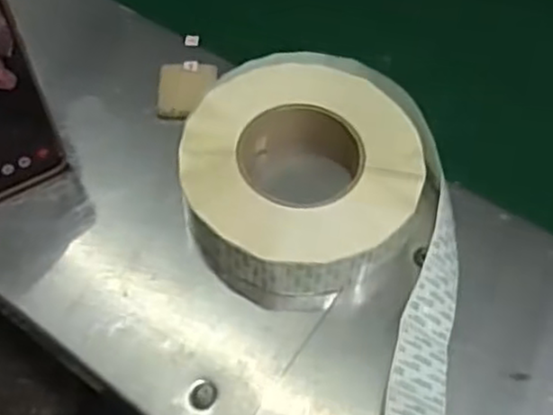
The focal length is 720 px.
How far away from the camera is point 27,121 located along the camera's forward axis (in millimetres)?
457

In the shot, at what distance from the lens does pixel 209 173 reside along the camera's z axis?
0.447 meters

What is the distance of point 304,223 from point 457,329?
4.28 inches

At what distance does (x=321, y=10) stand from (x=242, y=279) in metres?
0.556

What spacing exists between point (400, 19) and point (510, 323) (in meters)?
0.544

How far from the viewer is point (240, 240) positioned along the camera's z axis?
1.409ft

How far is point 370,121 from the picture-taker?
47.3cm

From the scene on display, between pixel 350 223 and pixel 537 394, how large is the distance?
5.37 inches

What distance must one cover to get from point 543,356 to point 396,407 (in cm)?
9.8

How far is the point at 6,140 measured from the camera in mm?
457

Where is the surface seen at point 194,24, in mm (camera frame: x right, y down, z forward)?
(-105, -234, 891)

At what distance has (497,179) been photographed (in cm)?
84.7

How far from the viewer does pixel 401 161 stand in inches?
18.17

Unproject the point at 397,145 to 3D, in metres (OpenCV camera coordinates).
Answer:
(0.078, -0.041, 0.467)

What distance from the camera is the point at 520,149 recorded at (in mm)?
835

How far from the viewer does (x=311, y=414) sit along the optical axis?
419 millimetres

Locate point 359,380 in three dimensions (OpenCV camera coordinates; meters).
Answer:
(0.046, 0.095, 0.428)
